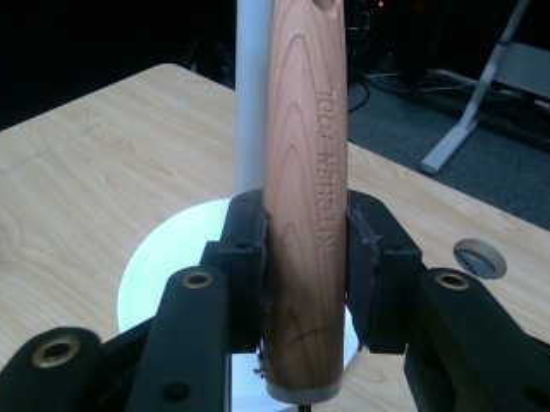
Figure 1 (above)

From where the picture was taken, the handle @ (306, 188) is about 9.1 cm away.
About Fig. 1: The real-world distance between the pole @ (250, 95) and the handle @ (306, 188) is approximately 22.8 cm.
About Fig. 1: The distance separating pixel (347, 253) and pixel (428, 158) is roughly 149.7 cm.
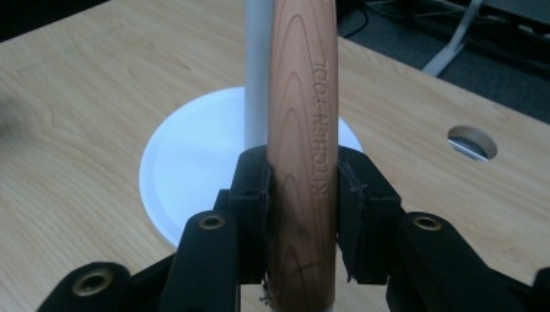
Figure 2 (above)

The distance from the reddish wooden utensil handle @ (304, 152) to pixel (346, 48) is 38.8 cm.
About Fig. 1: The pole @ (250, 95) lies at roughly 30.1 cm from the camera.
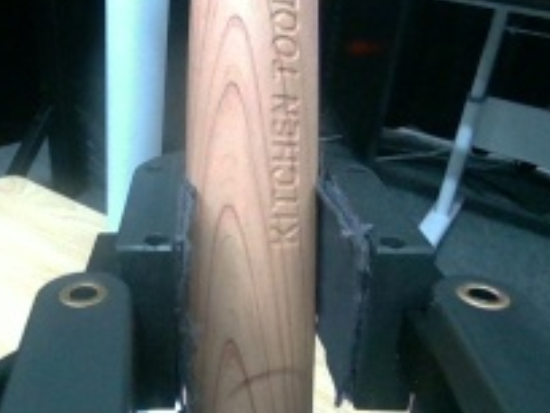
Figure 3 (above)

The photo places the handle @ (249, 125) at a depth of 9.1 cm.
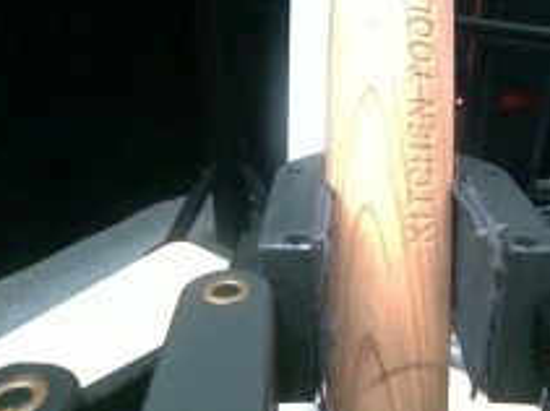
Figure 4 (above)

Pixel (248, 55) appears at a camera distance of 153.8 cm.
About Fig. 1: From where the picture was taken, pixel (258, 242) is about 8.0 cm away.
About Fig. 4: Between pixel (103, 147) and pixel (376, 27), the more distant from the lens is pixel (103, 147).
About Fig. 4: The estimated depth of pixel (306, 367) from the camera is 8.4 cm.
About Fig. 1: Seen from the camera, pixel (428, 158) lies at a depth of 146.2 cm.
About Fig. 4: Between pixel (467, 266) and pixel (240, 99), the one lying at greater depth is pixel (240, 99).
